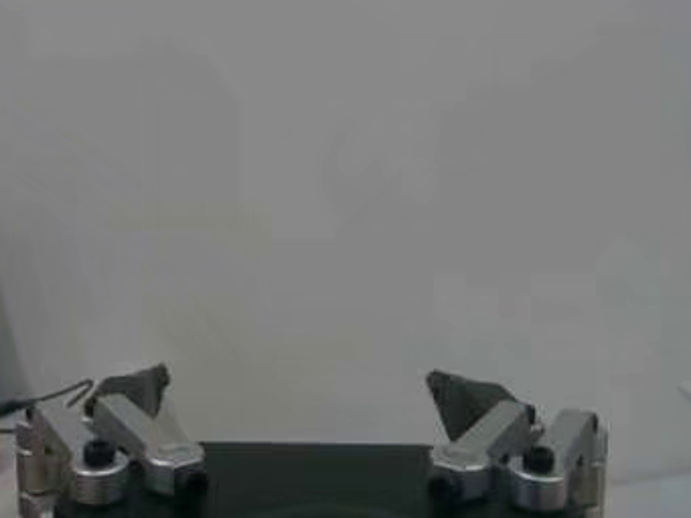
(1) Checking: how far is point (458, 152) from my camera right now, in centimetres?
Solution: roughly 67.0 centimetres
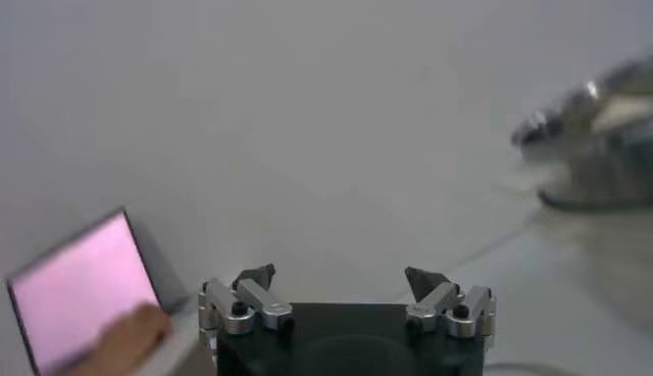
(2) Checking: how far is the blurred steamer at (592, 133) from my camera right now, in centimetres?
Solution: roughly 26.8 centimetres
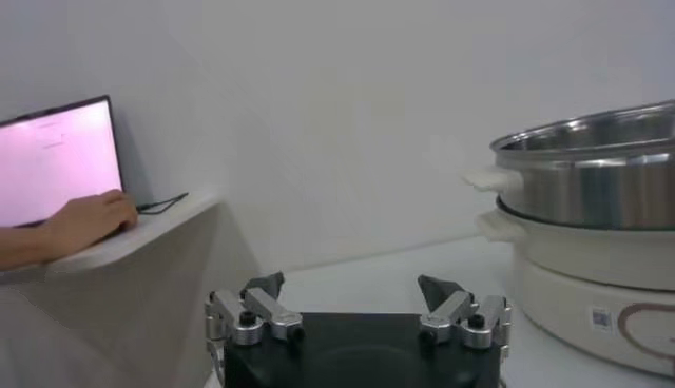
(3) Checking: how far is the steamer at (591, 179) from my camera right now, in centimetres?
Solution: roughly 30.1 centimetres
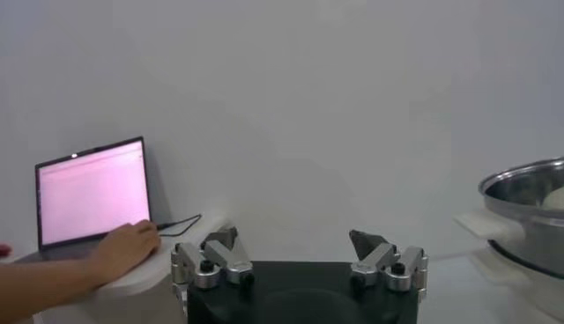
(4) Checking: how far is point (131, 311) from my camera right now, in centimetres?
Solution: roughly 81.9 centimetres
